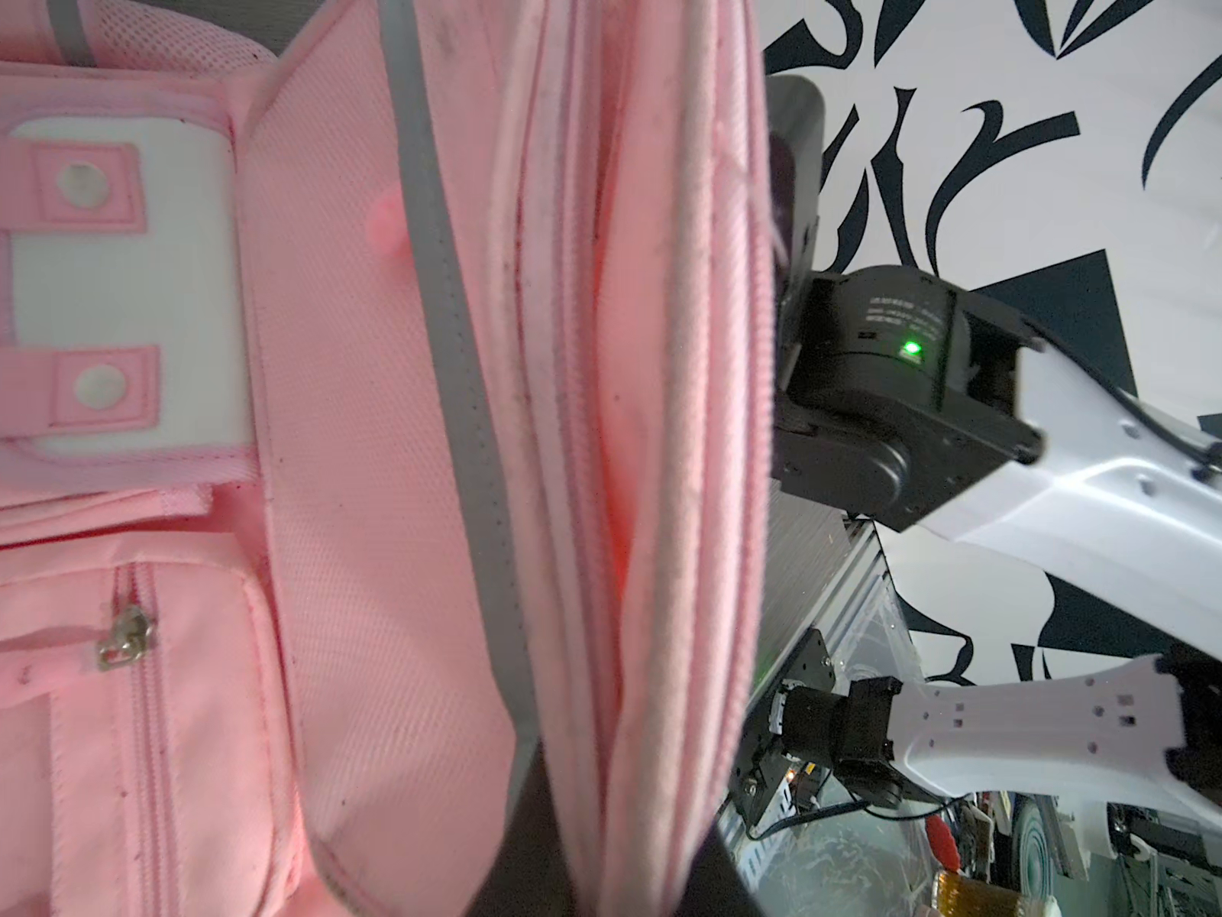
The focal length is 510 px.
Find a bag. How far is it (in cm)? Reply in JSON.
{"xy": [255, 319], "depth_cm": 17.4}
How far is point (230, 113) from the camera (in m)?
0.186
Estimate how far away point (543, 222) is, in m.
0.066
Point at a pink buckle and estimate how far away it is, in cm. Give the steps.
Pixel: (21, 409)
Edges: (29, 348), (30, 436)
Apparent size = √((30 - 29)² + (436 - 348)²) = 88 px
Actual size ≈ 2.6 cm
Depth = focal length × actual size / apparent size = 510 × 2.6 / 88 = 15.1 cm
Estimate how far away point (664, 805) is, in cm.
5.8
